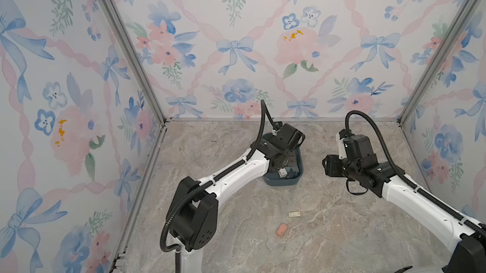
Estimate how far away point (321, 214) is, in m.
0.929
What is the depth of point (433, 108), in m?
1.047
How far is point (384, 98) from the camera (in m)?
1.169
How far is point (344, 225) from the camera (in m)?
0.898
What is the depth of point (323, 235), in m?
0.879
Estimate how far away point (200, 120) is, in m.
1.225
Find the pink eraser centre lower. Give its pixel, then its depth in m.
(282, 227), 0.889 m
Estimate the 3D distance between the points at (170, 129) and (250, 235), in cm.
64.5
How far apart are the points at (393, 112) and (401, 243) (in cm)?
64.7
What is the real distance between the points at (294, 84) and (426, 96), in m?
0.580
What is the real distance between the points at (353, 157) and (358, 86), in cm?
57.5
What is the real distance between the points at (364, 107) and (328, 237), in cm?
65.7
